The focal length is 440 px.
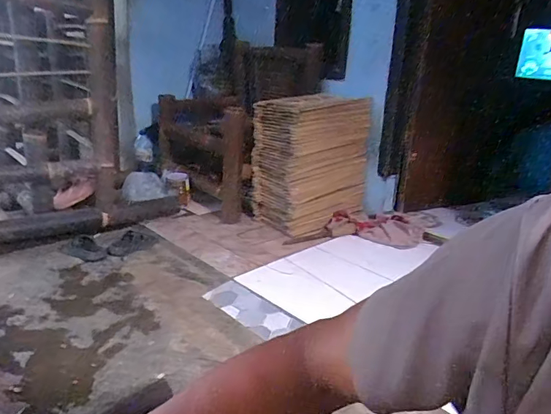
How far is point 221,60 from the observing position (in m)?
1.977

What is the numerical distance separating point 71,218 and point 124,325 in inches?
22.45

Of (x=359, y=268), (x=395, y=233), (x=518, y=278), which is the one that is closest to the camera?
(x=518, y=278)

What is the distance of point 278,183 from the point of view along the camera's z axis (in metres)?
1.751

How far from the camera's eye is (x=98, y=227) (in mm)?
1675

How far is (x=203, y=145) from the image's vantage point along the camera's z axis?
1.940m

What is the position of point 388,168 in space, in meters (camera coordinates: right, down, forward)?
(0.496, -0.169, 1.951)

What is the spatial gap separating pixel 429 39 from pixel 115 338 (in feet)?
5.024

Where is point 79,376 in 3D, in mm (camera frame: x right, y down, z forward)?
(-471, 406, 1067)

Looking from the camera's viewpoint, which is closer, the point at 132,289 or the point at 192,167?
the point at 132,289

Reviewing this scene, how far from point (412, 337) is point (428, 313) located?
0.066ft

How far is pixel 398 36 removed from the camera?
1.729 meters

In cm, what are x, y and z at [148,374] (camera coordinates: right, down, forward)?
(-31.2, 41.1, 109.3)

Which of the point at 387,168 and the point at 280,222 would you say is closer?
the point at 280,222

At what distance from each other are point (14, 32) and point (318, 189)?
1179mm

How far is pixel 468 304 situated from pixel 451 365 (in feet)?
0.133

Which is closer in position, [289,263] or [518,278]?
[518,278]

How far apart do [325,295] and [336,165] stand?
0.605 metres

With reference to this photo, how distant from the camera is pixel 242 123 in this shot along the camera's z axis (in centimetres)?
174.3

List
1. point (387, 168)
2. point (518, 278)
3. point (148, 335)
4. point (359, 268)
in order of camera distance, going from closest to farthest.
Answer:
point (518, 278)
point (148, 335)
point (359, 268)
point (387, 168)

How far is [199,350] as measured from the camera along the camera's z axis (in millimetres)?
1152

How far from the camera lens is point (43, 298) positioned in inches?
53.23

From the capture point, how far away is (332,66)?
2075mm
